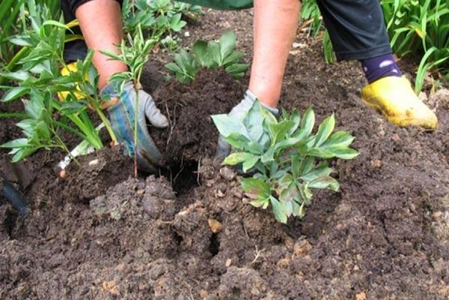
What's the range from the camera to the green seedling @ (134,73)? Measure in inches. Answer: That's 61 in.
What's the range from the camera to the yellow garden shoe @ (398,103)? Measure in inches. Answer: That's 74 in.
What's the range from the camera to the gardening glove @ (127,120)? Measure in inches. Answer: That's 68 in.
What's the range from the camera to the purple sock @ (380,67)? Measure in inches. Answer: That's 76 in.
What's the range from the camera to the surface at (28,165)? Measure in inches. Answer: That's 71 in.
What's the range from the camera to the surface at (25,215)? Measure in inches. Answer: That's 67 in.
